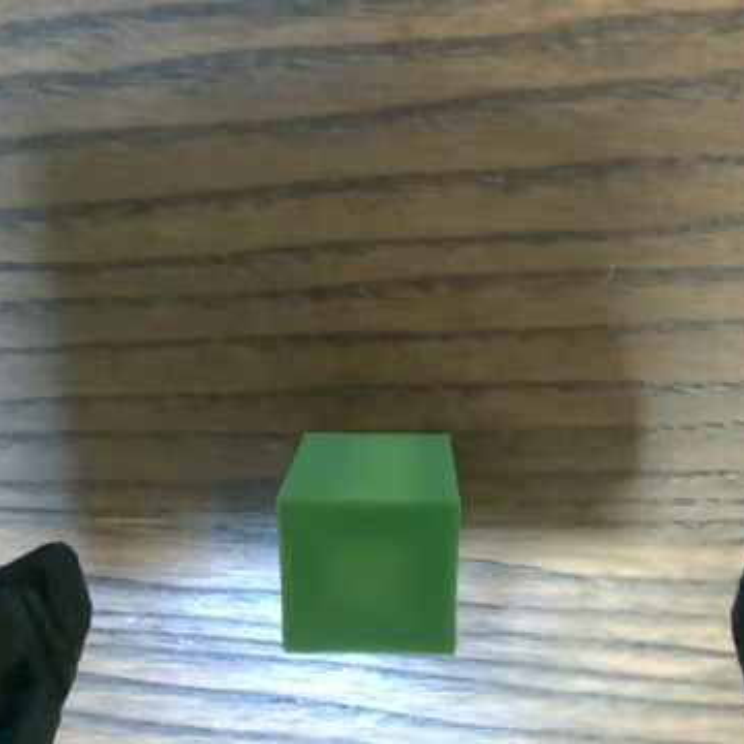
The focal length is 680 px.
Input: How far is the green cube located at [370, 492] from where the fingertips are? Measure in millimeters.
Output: roughly 15mm
